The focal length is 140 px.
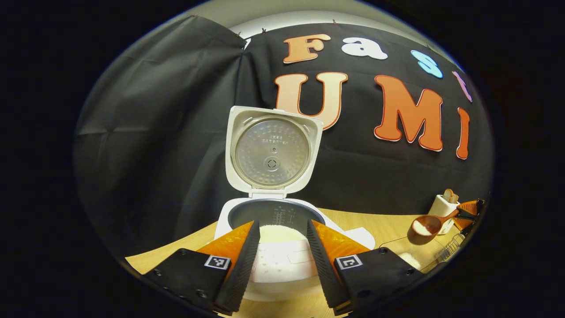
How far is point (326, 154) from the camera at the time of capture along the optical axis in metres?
0.533

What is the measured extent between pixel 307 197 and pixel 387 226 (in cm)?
41.6

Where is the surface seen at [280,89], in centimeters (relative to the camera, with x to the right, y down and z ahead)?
(-0.2, -38.9, 59.4)

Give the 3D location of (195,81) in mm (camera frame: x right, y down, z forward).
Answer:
(-409, -433, 484)

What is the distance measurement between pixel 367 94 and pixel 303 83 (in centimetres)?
28.1

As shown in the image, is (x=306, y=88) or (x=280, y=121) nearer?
(x=280, y=121)

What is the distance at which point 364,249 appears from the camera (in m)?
0.066

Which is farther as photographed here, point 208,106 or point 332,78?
point 208,106

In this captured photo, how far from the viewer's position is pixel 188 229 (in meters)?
0.545

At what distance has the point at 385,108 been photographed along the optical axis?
387mm

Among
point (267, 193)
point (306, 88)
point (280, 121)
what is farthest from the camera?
point (306, 88)

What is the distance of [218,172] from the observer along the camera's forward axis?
0.691 metres

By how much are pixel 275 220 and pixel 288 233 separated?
58 mm

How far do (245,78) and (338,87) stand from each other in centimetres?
57.4

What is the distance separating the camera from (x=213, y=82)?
58.7 cm

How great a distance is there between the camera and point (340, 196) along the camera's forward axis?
0.558 meters

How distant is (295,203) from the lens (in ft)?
1.174

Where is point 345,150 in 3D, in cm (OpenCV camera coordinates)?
(24.9, -4.6, 49.9)

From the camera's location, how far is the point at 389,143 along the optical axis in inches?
16.34

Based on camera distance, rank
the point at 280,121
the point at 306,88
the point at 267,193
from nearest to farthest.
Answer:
the point at 280,121, the point at 267,193, the point at 306,88

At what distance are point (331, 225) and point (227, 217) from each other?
0.697ft

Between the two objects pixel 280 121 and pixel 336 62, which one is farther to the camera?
pixel 336 62

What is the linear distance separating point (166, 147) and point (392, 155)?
0.913 metres
